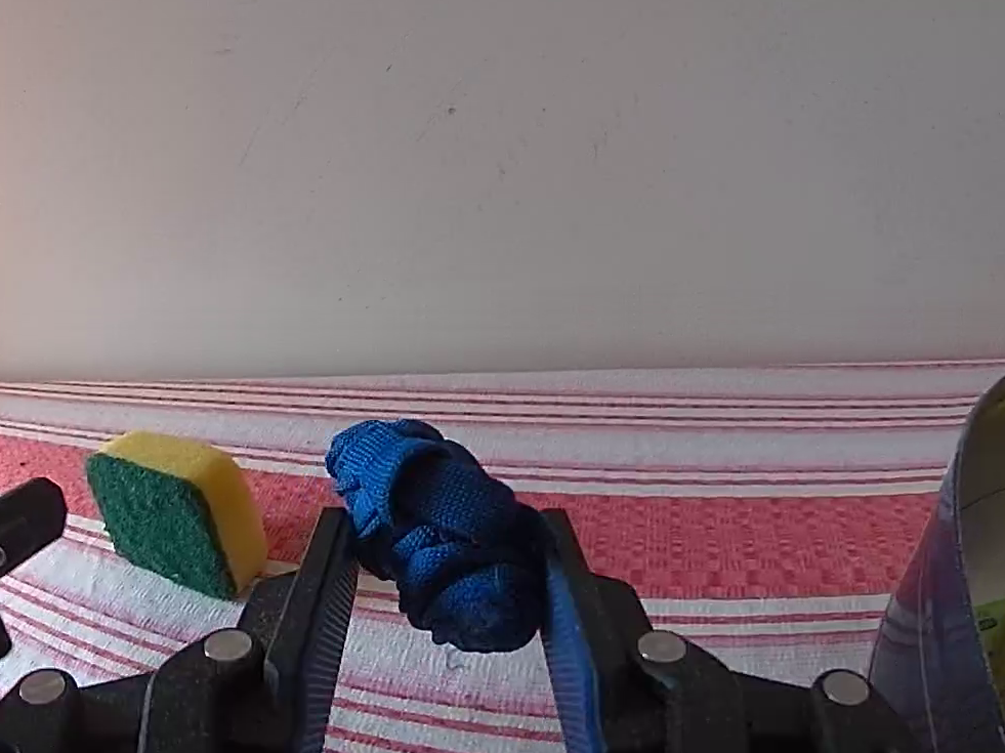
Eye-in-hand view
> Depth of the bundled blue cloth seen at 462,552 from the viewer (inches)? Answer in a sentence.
In this image, the depth of the bundled blue cloth seen at 462,552 is roughly 4.0in.
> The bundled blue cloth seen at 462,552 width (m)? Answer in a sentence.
A gripper closing on the bundled blue cloth seen at 462,552 needs an opening of about 0.025m.
